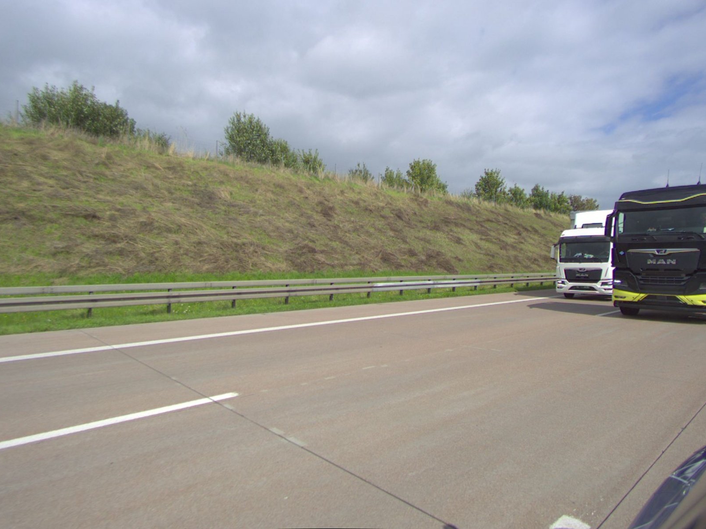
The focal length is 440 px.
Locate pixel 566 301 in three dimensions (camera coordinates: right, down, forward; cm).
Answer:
(806, 136, 1702)

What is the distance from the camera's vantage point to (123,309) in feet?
42.4

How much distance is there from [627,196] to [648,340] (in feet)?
18.7

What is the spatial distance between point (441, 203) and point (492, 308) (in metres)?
28.9

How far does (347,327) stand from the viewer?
33.0 ft

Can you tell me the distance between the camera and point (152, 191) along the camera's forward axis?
2070 cm

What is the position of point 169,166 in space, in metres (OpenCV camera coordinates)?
(-10.16, -5.21, 23.75)

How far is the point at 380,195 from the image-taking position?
36055mm

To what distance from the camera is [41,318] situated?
36.6 feet

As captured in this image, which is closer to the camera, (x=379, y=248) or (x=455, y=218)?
(x=379, y=248)

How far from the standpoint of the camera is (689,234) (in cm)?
1159

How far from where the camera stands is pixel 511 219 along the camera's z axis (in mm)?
49503

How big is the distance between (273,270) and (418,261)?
11155mm

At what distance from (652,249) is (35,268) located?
1811 cm

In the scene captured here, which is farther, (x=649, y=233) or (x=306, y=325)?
(x=649, y=233)

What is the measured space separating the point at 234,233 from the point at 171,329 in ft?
37.7

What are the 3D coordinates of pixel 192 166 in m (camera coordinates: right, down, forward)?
(-9.48, -5.57, 25.30)

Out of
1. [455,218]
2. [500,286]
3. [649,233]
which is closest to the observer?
[649,233]

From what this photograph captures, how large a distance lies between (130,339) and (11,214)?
35.1ft

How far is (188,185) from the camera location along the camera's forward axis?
75.4 feet

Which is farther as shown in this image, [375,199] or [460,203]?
[460,203]

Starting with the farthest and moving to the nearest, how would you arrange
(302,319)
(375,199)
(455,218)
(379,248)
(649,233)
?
(455,218) > (375,199) > (379,248) > (649,233) > (302,319)

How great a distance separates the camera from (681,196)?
11756mm
